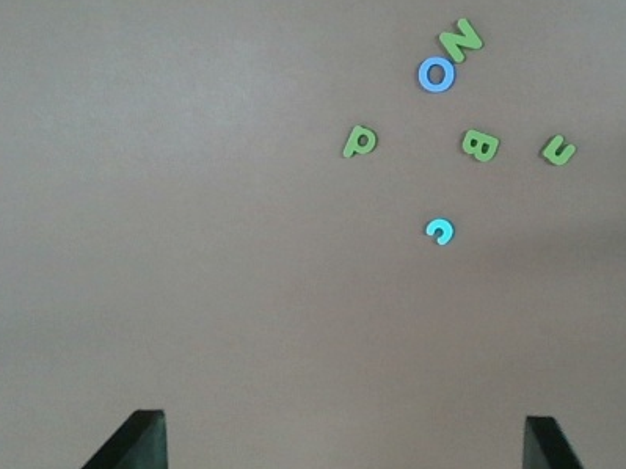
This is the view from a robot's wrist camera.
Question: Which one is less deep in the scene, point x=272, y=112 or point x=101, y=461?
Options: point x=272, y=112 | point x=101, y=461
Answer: point x=101, y=461

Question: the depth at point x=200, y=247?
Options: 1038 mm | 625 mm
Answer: 625 mm

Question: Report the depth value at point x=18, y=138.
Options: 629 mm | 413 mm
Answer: 629 mm

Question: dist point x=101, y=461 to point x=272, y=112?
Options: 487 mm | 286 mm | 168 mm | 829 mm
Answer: 487 mm

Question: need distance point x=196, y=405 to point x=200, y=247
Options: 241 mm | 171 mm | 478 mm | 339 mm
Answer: 171 mm

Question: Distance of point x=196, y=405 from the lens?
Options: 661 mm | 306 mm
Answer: 661 mm

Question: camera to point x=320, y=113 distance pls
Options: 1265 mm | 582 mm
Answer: 582 mm

